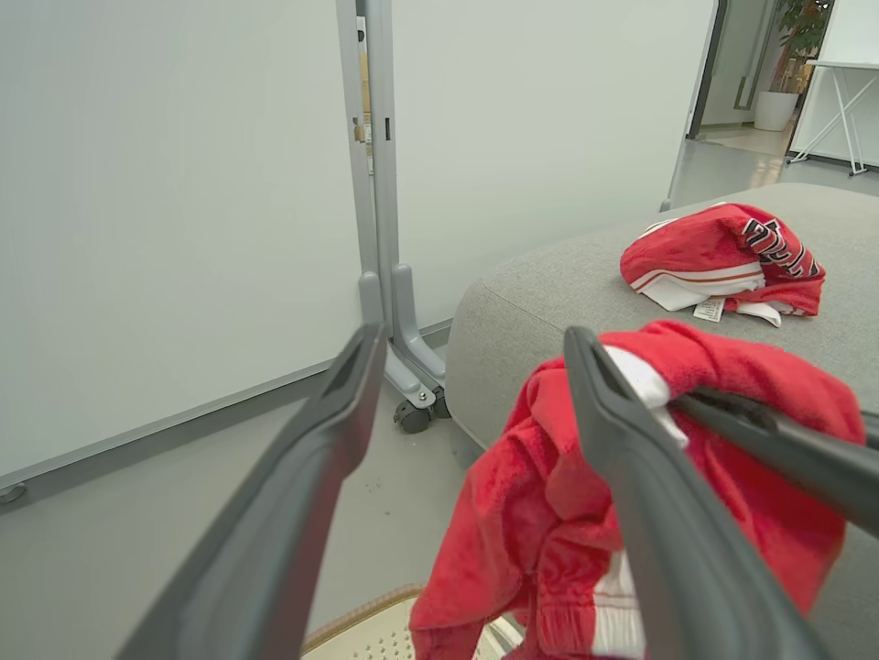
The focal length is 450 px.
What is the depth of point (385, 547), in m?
0.607
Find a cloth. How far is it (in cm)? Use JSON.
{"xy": [723, 253], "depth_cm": 42.5}
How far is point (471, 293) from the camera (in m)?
0.609
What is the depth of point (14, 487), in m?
0.644
